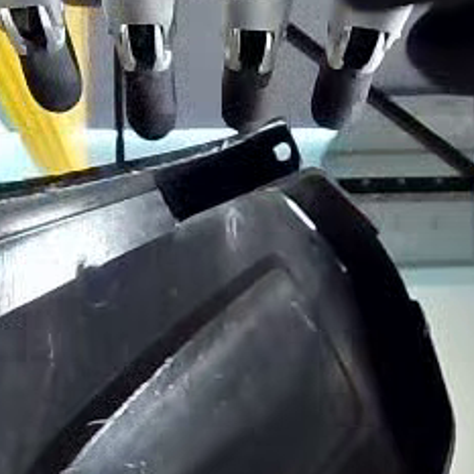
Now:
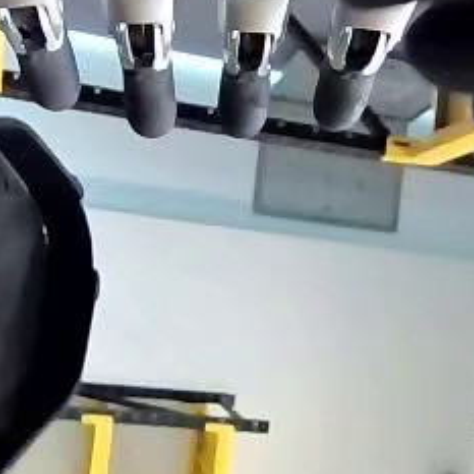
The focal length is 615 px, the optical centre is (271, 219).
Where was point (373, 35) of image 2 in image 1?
on the gripper
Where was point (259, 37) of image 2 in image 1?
on the gripper
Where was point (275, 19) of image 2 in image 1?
on the gripper
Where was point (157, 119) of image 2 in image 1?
on the gripper
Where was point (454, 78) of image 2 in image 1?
on the gripper
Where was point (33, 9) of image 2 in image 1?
on the gripper
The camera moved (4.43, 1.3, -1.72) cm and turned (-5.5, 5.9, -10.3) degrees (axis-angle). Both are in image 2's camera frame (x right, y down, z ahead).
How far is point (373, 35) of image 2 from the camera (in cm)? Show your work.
Match in image 1: it moves with the camera, so can't triangulate
Depth ≈ 14.8 cm
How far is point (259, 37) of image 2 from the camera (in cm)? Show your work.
Match in image 1: it moves with the camera, so can't triangulate
Depth ≈ 15.8 cm
